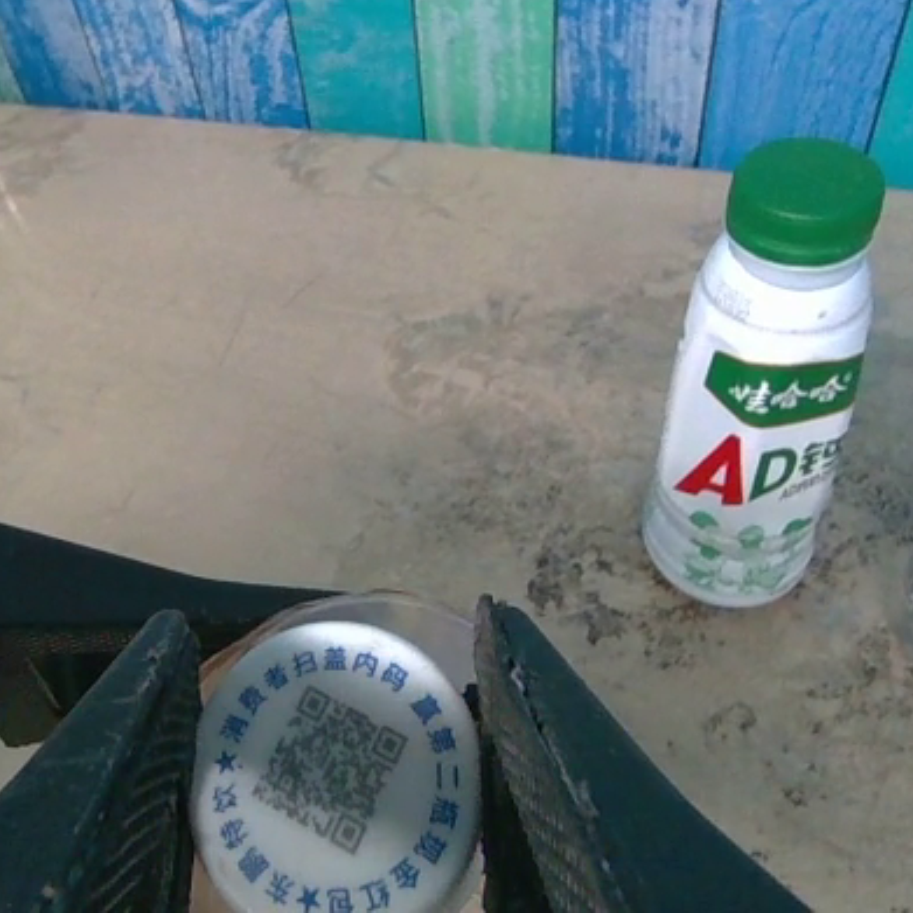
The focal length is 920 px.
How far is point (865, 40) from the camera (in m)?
0.508
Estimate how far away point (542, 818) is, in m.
0.069
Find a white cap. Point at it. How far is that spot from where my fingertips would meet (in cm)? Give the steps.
Where the fingertips would meet: at (339, 659), depth: about 9.6 cm
White cap: at (337, 755), depth: about 8.7 cm
Forward = object depth - fingertip depth = 8.7 - 9.6 = -0.9 cm
Right of the fingertips: about 0.0 cm
Down from the fingertips: about 0.7 cm
Straight-line distance = sqrt(forward^2 + right^2 + down^2) = sqrt((-0.9)^2 + 0.0^2 + 0.7^2) = 1.1 cm
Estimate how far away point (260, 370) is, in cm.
52.6
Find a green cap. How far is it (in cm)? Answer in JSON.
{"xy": [804, 194], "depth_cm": 25.4}
